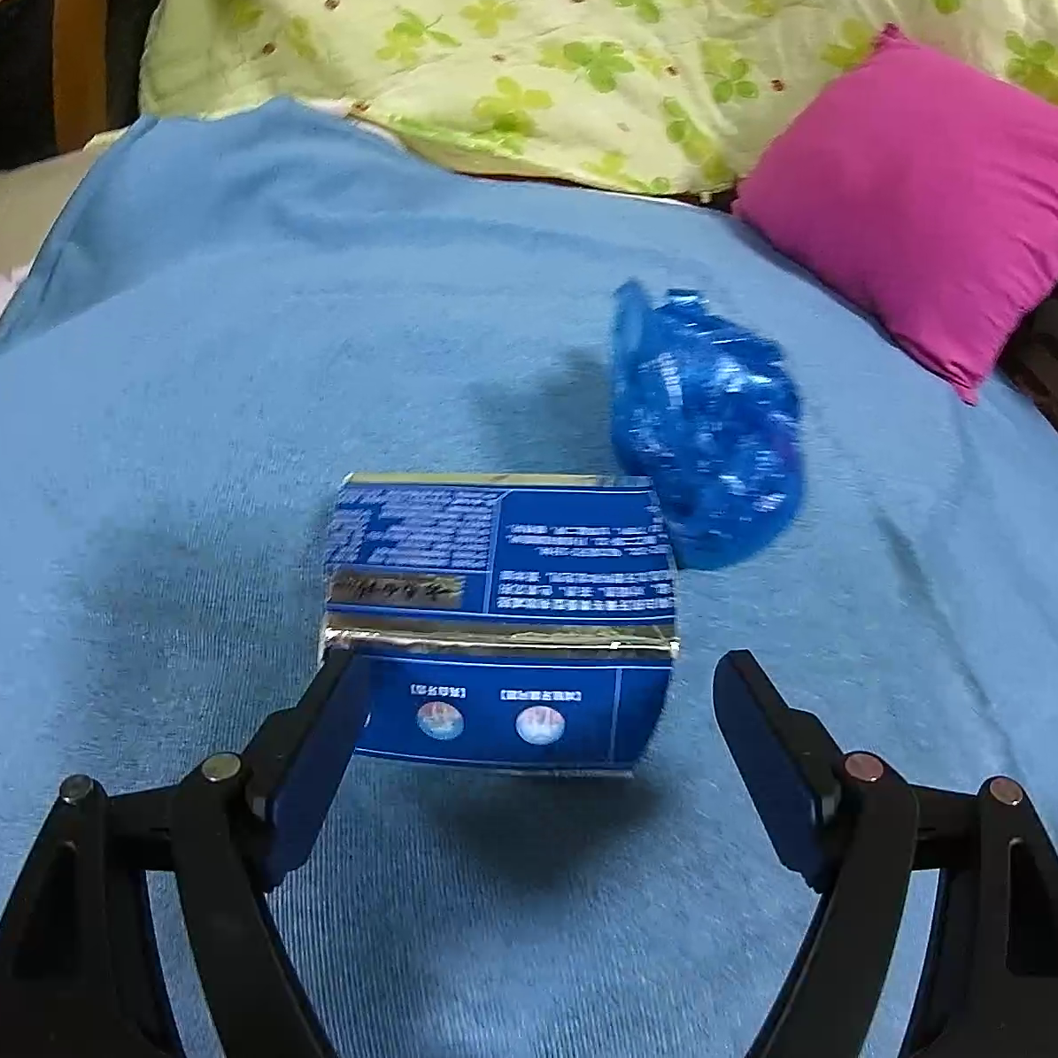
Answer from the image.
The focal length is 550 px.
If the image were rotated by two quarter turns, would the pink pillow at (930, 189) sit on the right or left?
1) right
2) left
2
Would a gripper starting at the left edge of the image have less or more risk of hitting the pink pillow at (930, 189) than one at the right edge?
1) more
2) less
2
